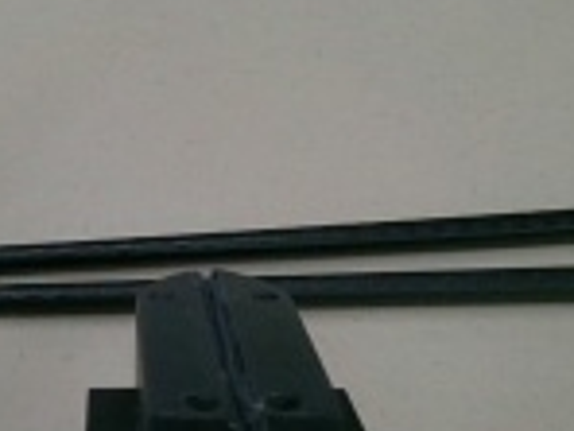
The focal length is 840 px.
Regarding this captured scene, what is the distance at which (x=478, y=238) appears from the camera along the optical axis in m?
0.159

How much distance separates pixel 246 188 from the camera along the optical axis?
160 millimetres

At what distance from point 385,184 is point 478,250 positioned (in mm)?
20

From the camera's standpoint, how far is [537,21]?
0.647ft

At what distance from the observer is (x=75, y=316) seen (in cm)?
13.8

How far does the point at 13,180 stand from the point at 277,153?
50mm

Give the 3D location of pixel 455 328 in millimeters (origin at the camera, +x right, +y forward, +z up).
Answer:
(28, 149, -19)

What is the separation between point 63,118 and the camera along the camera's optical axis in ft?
0.537

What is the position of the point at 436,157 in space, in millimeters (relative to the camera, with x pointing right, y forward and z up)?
(27, 171, 11)

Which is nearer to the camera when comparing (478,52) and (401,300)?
(401,300)

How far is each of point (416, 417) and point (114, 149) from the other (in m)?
0.073

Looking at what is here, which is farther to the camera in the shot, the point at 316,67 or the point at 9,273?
the point at 316,67

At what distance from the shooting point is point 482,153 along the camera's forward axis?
17.3 centimetres

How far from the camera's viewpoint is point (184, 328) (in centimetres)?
8.4

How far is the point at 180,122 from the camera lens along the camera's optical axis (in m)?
0.167

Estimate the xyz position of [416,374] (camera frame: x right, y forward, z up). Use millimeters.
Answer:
(20, 142, -26)

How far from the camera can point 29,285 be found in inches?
5.43

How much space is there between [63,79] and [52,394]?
0.070 metres

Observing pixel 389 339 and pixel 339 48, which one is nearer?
pixel 389 339

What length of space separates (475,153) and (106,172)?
2.78 inches

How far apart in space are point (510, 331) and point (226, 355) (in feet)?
0.271
